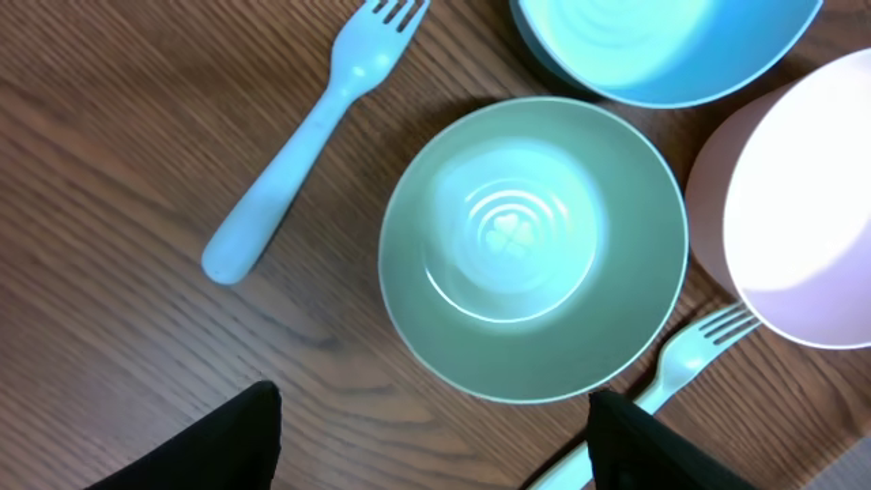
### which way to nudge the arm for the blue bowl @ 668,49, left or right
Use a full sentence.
Relative to the gripper, the blue bowl @ 668,49 is on the right.

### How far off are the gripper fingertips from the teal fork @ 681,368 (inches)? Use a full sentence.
The teal fork @ 681,368 lies roughly 7.2 inches from the fingertips.

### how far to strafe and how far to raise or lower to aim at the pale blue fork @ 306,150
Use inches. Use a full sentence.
The horizontal and vertical correction to target the pale blue fork @ 306,150 is 2.2 inches left and 1.0 inches up.

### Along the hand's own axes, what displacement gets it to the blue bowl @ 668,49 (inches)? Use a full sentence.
In the end effector's own frame, reaching the blue bowl @ 668,49 takes a move of 4.1 inches right, 2.6 inches up and 5.7 inches forward.

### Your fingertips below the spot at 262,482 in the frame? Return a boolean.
False.

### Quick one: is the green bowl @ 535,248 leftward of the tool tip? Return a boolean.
false

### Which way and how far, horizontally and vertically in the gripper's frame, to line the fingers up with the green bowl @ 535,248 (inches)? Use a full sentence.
The alignment correction needed for the green bowl @ 535,248 in the end effector's frame is 1.9 inches right and 0.9 inches down.

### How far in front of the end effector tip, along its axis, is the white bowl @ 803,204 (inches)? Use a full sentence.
In the gripper's forward direction, the gap from the tips to the white bowl @ 803,204 measures 5.3 inches.

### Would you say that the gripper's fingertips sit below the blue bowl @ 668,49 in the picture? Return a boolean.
True.

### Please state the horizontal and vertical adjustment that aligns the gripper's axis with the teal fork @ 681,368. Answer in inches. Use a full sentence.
The in-plane displacement from the gripper axis to the teal fork @ 681,368 amounts to 5.0 inches right and 3.3 inches down.

